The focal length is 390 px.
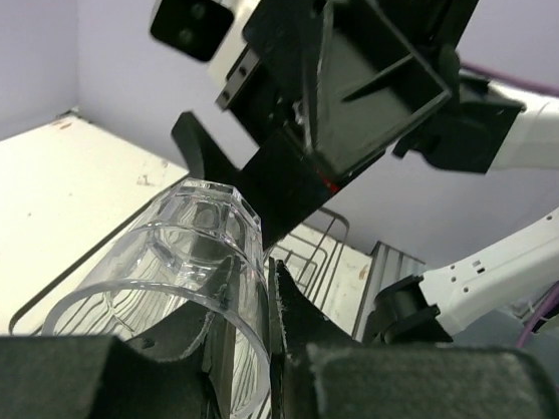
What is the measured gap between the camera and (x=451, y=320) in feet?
1.387

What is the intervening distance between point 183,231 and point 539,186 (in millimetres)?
691

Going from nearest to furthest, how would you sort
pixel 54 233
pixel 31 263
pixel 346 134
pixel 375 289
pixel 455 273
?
pixel 346 134 → pixel 455 273 → pixel 31 263 → pixel 54 233 → pixel 375 289

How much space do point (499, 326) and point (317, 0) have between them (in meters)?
0.711

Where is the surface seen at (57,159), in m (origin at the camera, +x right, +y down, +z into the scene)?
(-0.403, -0.090, 0.702)

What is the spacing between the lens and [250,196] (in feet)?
0.728

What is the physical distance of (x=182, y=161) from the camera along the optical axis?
0.848m

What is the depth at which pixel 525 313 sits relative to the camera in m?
0.723

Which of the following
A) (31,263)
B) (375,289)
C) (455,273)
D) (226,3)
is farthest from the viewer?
(375,289)

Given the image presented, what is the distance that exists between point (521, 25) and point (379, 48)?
51.3cm

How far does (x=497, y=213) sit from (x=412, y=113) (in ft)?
2.004

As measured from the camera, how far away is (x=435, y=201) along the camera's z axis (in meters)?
0.707

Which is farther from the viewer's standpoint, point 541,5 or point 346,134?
point 541,5

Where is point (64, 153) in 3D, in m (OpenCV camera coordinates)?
(-0.400, -0.104, 0.721)

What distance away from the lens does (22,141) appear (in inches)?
28.15

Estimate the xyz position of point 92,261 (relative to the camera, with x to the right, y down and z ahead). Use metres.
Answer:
(-0.263, 0.073, 0.543)

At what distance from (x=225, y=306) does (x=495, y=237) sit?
2.381 ft

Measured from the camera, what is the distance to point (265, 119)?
9.16 inches

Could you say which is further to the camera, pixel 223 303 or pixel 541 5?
pixel 541 5

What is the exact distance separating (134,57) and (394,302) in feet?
2.212

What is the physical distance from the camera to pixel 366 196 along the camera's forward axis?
2.458 feet

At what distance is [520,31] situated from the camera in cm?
54.9

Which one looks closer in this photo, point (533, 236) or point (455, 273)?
point (533, 236)
